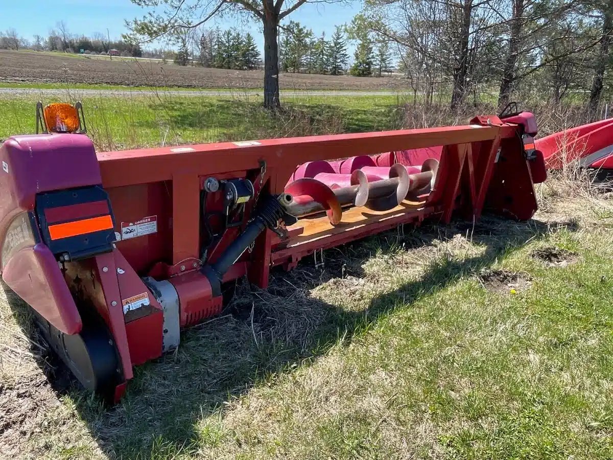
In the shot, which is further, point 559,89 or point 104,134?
point 559,89

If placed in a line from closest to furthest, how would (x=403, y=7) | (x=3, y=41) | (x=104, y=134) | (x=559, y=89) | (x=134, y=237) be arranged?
(x=134, y=237)
(x=104, y=134)
(x=403, y=7)
(x=559, y=89)
(x=3, y=41)

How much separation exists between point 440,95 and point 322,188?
267 inches

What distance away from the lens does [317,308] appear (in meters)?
3.03

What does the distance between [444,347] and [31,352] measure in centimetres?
216

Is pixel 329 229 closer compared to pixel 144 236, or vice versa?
pixel 144 236

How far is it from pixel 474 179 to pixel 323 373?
9.27 feet

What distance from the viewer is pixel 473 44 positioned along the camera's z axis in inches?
374

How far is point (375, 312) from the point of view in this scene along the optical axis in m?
3.00

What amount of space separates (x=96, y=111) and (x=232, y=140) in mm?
3088

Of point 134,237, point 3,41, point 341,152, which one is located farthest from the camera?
point 3,41

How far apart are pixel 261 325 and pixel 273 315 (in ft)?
0.39

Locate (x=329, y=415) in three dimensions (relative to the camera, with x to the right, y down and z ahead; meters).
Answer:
(0.10, 0.83, 2.13)

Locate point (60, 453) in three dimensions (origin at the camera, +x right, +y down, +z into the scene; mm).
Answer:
(-965, 875, 1875)

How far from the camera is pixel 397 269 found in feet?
11.9

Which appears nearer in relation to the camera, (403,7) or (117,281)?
(117,281)

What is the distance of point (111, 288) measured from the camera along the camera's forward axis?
199cm

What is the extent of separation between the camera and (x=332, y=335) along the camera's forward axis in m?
2.75

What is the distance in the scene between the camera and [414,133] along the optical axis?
3385mm

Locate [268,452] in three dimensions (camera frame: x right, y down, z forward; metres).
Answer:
(-0.15, 0.90, 1.93)

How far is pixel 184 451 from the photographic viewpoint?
1.93m

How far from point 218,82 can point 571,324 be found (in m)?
21.7

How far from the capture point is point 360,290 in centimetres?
329
